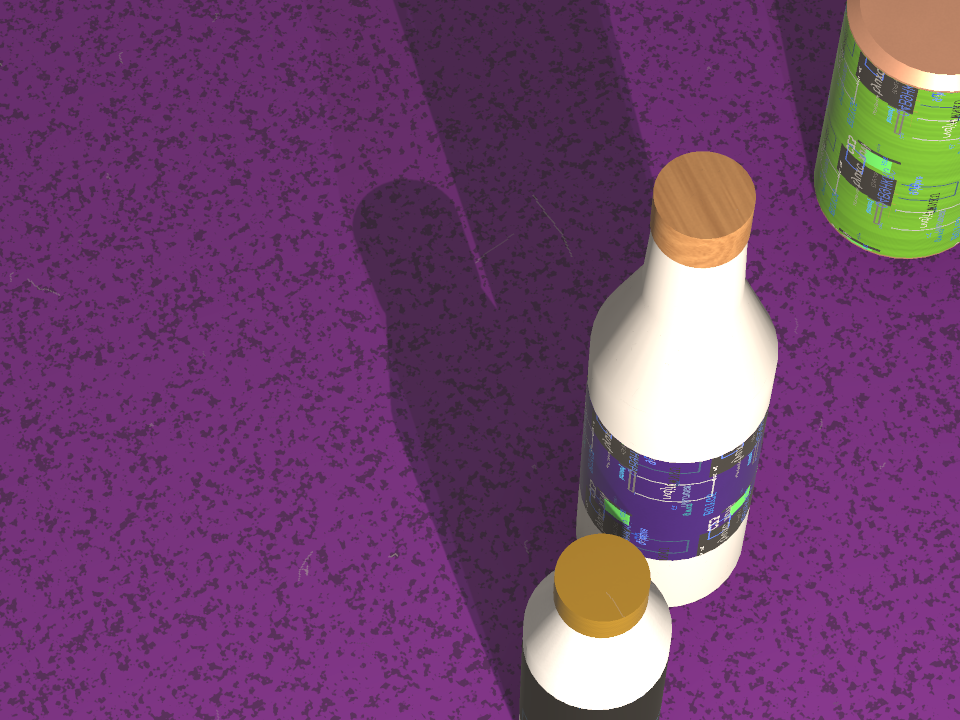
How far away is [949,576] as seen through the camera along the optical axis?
109.8 centimetres

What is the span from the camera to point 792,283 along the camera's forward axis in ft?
3.788

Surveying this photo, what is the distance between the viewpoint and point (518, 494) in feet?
3.650

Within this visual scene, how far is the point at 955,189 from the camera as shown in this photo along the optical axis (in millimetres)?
1115

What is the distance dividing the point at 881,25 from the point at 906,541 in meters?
0.185

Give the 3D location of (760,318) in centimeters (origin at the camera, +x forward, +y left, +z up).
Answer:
(96.6, -8.8, 1.3)

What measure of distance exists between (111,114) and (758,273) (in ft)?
0.838

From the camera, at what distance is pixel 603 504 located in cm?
104.2

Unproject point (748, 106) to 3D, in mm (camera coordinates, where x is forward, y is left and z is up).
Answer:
(1192, -104, 98)

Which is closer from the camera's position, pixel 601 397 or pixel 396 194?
pixel 601 397

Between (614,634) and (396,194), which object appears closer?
(614,634)

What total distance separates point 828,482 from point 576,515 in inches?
3.63

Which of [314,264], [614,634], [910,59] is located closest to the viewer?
[614,634]

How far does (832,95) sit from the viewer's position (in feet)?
3.650

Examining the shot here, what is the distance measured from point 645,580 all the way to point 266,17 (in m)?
0.349

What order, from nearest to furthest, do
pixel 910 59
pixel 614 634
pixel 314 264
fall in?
pixel 614 634 < pixel 910 59 < pixel 314 264

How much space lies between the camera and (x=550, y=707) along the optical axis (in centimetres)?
100.5

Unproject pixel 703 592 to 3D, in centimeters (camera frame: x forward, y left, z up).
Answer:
(109.0, -7.9, -8.2)

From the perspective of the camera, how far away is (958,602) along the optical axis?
3.588ft

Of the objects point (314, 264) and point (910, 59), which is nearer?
point (910, 59)

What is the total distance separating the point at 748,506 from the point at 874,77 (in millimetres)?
154

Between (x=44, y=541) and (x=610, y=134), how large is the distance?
26.8 centimetres

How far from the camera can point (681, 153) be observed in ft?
3.876
